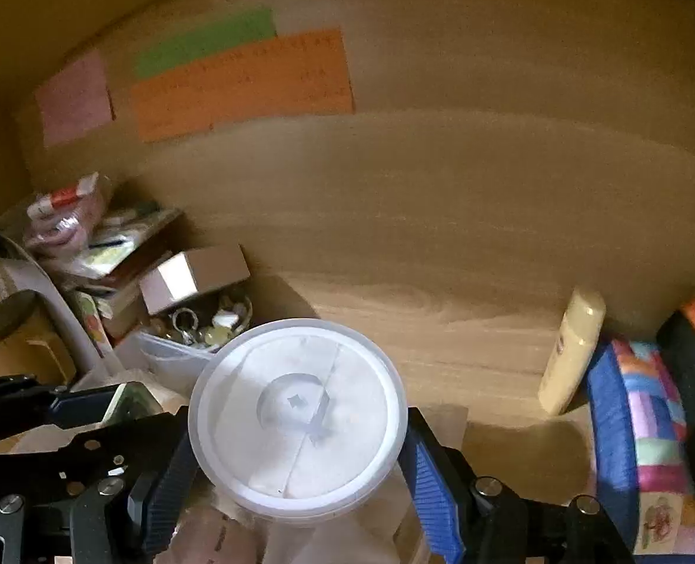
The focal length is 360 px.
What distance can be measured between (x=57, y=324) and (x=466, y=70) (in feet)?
1.336

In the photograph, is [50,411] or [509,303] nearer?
[50,411]

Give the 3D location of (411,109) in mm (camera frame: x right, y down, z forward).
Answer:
(45, -116, 223)

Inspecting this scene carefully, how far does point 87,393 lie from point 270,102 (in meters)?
0.229

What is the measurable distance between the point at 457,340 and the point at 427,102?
0.625 feet

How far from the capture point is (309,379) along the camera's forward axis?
0.339ft

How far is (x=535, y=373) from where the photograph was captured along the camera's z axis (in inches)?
11.24

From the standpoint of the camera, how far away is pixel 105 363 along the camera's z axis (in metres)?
0.228

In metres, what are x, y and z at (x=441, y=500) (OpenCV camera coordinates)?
(0.024, 0.049, 0.072)

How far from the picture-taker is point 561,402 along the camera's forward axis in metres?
0.239

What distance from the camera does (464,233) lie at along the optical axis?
10.06 inches

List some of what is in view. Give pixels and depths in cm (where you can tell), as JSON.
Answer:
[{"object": "round white-lidded tub", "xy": [296, 418], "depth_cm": 9.5}, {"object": "pink round case", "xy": [202, 557], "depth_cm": 11.8}, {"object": "patchwork pouch", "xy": [649, 451]}, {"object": "cream tube", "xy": [570, 351], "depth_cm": 21.8}]

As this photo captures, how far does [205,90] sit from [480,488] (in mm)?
307

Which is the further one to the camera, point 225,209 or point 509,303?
point 225,209

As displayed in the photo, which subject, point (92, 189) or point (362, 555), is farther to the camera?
point (92, 189)

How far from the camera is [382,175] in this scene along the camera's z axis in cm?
25.3

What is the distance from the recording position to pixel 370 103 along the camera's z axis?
228 mm

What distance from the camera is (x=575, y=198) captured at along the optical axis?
0.700 ft
